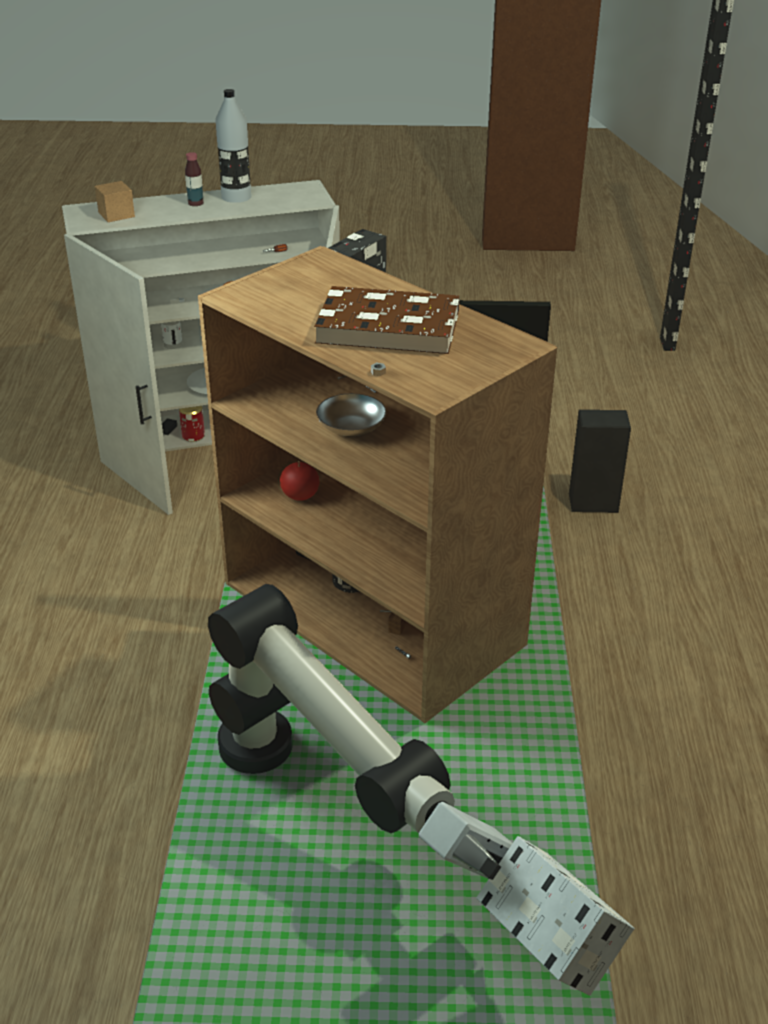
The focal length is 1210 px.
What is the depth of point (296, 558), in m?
2.331
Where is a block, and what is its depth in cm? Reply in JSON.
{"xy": [396, 624], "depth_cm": 214.4}
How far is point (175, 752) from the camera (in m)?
2.838
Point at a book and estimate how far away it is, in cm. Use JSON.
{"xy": [388, 319], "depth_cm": 180.7}
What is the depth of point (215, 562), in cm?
340.9
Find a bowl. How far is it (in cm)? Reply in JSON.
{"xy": [351, 414], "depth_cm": 200.6}
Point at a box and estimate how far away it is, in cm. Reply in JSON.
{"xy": [555, 916], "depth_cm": 143.0}
